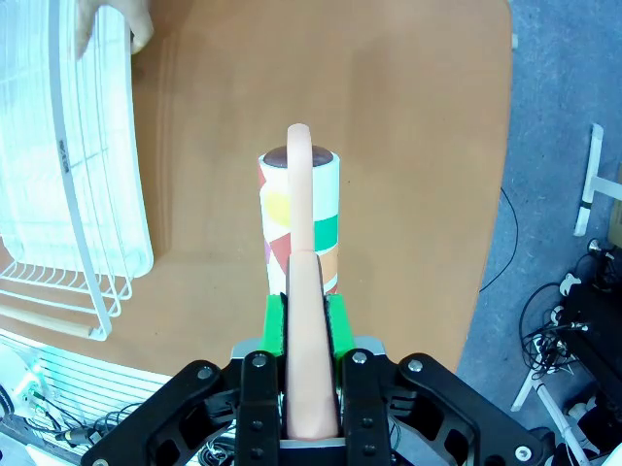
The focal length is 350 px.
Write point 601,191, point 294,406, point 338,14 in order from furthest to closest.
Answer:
point 601,191 → point 338,14 → point 294,406

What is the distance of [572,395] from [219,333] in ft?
6.397

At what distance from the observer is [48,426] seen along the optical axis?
62.6 centimetres

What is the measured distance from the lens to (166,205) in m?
0.419

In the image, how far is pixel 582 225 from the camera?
111.0 centimetres

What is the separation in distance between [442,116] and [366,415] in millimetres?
370

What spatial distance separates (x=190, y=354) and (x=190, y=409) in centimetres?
43.9

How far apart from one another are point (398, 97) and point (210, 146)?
22.6 cm

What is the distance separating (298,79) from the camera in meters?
0.367

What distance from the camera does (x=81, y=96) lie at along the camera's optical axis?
0.342 metres

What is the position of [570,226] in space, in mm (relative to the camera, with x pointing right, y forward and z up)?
(1016, 1117, 51)

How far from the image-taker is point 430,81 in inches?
14.28

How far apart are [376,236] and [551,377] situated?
1.611 metres

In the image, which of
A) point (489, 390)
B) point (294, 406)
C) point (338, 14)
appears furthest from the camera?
point (489, 390)

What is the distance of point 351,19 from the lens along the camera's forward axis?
343mm

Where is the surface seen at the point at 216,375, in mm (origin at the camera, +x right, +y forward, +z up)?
(-32, 109, -45)

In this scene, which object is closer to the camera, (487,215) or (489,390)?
(487,215)

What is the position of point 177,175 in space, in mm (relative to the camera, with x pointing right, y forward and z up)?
(-165, 407, 79)

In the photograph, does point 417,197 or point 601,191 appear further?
point 601,191

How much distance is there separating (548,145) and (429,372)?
1.295 meters

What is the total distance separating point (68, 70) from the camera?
0.326 metres

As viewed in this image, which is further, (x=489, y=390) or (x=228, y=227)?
(x=489, y=390)

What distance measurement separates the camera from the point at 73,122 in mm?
354
